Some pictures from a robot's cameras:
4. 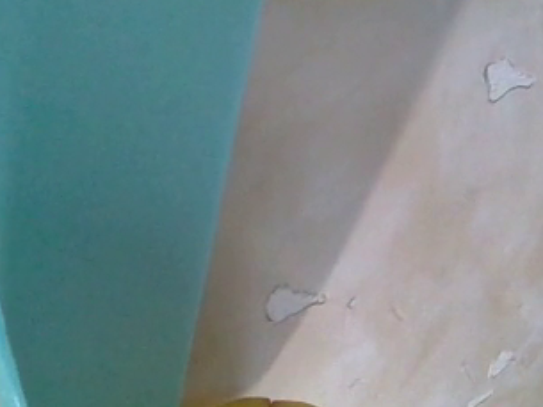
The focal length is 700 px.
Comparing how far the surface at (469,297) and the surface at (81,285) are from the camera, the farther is the surface at (469,297).
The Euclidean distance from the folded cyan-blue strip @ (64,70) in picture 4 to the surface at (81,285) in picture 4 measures 2.2 cm.
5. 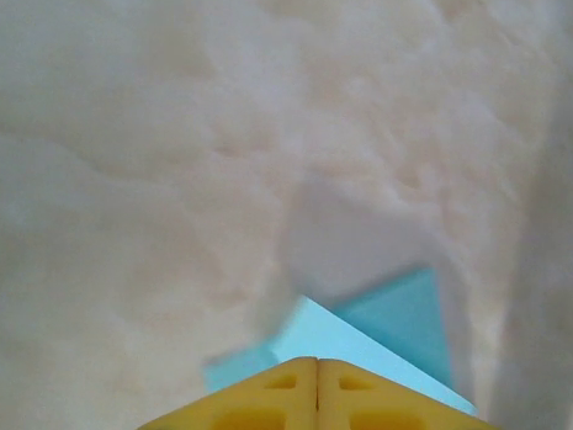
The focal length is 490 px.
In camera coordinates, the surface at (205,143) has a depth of 14.3 cm.
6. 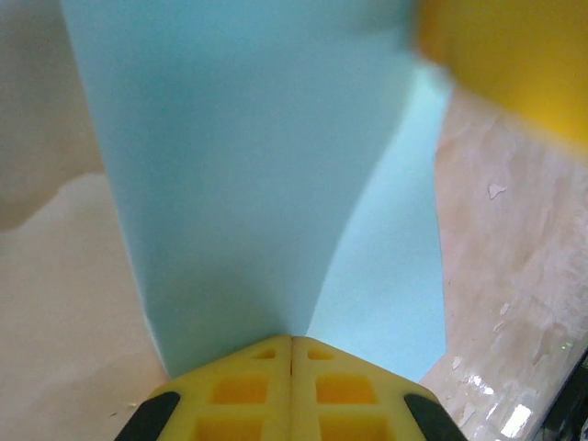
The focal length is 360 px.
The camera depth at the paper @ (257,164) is 7.8 cm.
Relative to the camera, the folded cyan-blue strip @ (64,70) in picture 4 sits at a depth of 5.9 cm.
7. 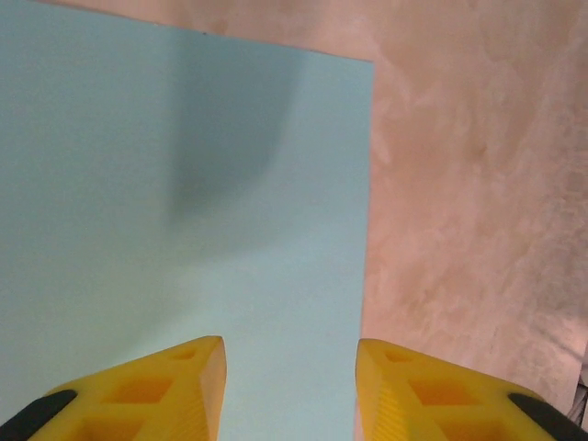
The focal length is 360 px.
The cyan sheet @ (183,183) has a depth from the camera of 9.7 cm.
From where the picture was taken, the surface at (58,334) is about 8.5 cm away.
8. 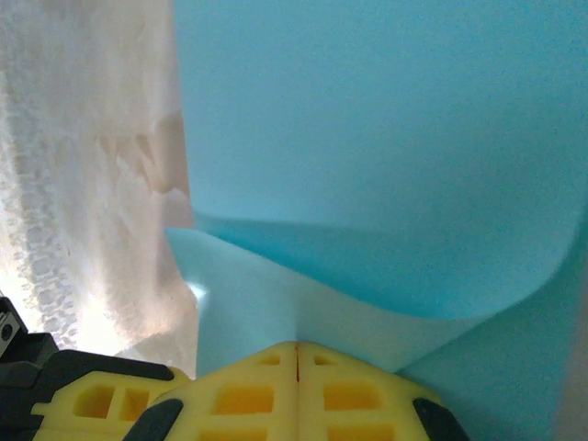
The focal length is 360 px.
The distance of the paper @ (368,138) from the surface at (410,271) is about 2.6 cm.
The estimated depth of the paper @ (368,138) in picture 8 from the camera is 6.8 cm.
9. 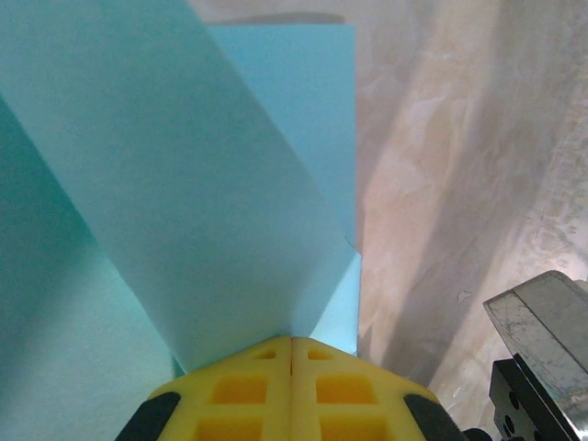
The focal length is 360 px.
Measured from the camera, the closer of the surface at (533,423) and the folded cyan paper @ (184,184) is the folded cyan paper @ (184,184).
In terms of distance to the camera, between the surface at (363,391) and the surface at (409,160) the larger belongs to the surface at (409,160).
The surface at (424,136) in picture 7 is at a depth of 16.0 cm.
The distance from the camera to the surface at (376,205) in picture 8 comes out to 6.9 cm.
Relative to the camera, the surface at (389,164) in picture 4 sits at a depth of 10.1 cm.
